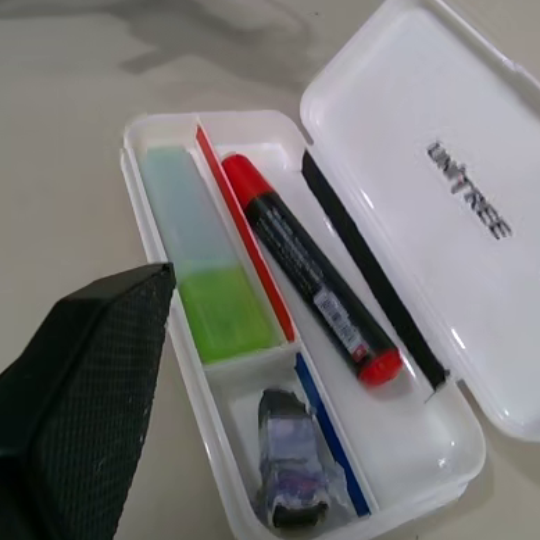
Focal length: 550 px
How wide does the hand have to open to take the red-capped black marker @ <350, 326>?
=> I'd estimate 0.7 in.
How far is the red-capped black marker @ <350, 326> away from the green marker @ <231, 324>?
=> They're about 1.9 in apart.
